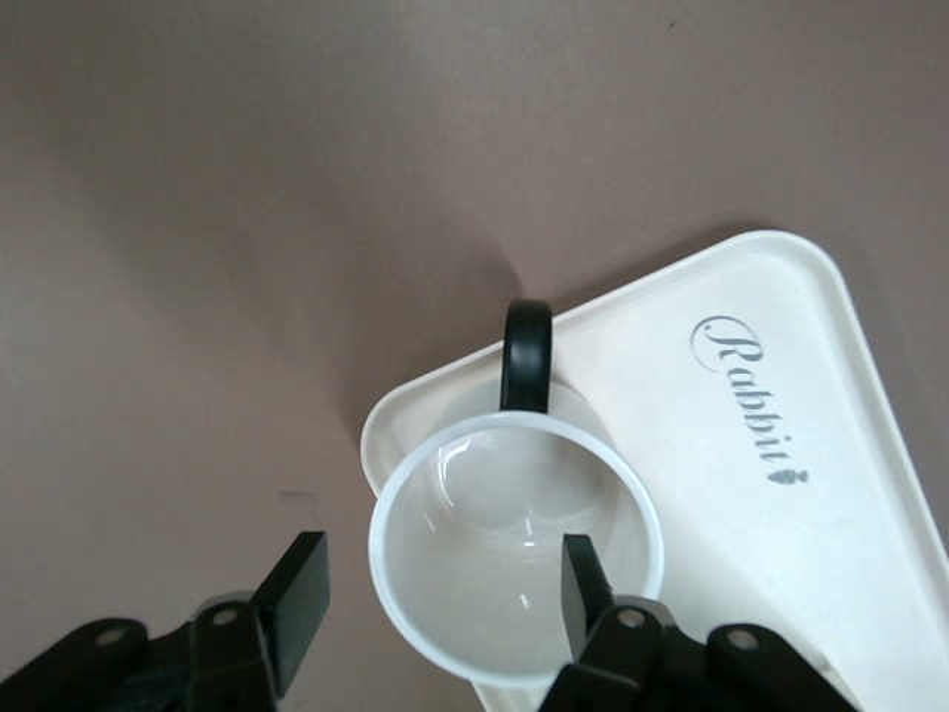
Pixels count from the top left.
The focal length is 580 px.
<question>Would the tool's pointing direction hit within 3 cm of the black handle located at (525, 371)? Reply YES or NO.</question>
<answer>NO</answer>
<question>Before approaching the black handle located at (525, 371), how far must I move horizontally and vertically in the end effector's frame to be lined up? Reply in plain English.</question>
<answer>Move the gripper 2.5 cm right and 5.7 cm up.</answer>
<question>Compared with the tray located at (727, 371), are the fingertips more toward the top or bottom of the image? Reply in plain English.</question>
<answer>The fingertips are nearer the bottom of the image than the tray located at (727, 371).</answer>
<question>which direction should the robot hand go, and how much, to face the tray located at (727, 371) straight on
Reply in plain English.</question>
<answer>It needs 11.9 cm right and 5.0 cm up.</answer>
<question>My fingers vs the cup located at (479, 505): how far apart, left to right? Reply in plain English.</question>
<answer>Maybe 1.0 cm right.</answer>
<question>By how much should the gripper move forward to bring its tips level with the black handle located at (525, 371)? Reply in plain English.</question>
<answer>Around 2.9 cm to go.</answer>
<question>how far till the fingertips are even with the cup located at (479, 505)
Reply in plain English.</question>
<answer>About 10.4 cm.</answer>
